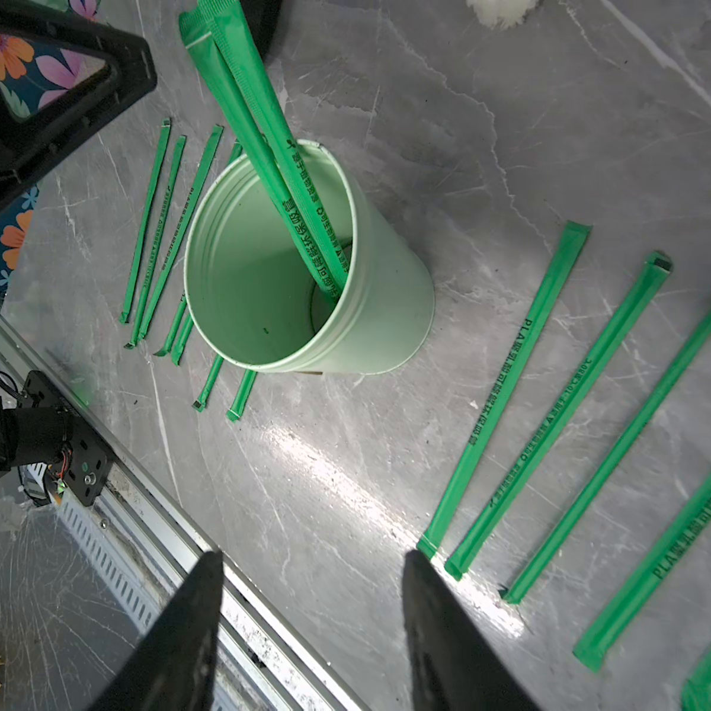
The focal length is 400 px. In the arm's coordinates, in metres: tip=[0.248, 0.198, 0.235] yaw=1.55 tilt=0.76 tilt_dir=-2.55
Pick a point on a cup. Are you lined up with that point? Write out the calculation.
Cup: at (383, 307)
Where the gripper would land if it went straight down: (449, 463)
Error right in the image: about -0.013 m
Error up in the image: about 0.086 m
Image right, in the arm's axes = (cos(yaw), sin(yaw)) = (cos(1.55), sin(1.55)) = (0.021, 1.000)
Image up, in the arm's axes = (-sin(yaw), cos(yaw)) = (-1.000, 0.021)
Move = error right * image right + error up * image up = -0.013 * (0.021, 1.000) + 0.086 * (-1.000, 0.021) = (-0.086, -0.011) m
Goal = tip + move = (0.248, 0.198) + (-0.086, -0.011) = (0.162, 0.187) m
Distance to move = sqrt((-0.086)^2 + (-0.011)^2) = 0.087 m
Lined up (within 0.02 m)? 0.087 >= 0.02, so no
